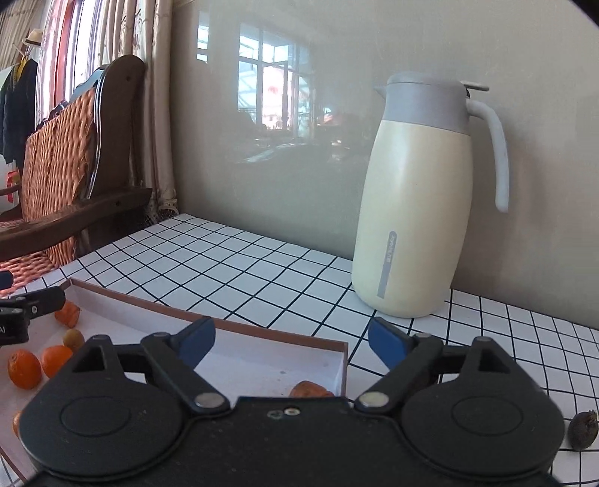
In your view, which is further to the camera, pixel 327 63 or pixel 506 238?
pixel 327 63

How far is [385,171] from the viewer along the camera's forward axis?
272mm

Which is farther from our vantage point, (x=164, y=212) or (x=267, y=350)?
(x=164, y=212)

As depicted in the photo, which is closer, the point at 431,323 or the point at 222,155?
the point at 431,323

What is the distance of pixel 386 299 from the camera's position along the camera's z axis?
0.305 meters

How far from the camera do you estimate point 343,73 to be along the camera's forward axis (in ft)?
1.195

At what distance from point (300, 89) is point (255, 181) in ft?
0.652

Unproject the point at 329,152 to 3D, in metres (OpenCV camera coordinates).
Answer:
(0.059, -0.166, 0.430)

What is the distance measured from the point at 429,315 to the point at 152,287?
36.9 centimetres

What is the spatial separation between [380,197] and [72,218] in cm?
54.5

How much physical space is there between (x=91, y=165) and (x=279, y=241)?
0.472 meters

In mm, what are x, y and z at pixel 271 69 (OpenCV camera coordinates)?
(-38, -333, 419)

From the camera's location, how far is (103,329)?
259 mm

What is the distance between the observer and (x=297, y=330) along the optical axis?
29.5 cm

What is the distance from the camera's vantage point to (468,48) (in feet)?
0.823

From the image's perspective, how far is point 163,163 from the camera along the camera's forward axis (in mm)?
593

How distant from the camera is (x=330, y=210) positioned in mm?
469

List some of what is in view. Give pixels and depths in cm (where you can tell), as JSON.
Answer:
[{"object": "box", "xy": [249, 357], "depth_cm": 23.8}, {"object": "dark brown fruit", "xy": [583, 429]}, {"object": "worktop", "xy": [262, 270], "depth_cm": 40.5}, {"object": "jug", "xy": [416, 202], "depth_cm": 25.7}]
